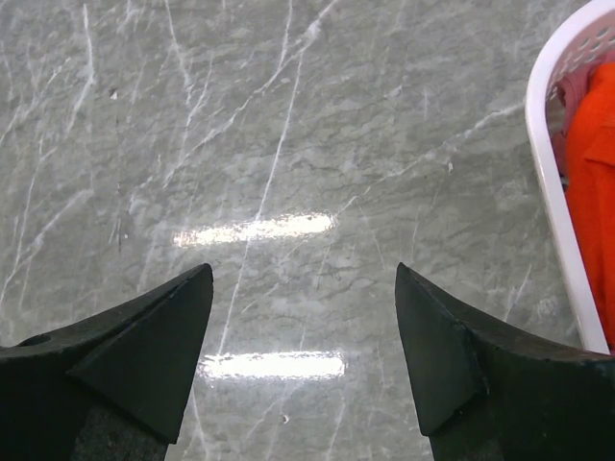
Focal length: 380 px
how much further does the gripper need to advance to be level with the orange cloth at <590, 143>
about 11.0 cm
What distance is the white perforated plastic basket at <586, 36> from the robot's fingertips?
about 23.6 cm
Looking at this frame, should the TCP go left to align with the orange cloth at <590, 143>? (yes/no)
no
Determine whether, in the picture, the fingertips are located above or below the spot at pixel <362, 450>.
above
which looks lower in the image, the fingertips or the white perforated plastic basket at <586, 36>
the fingertips
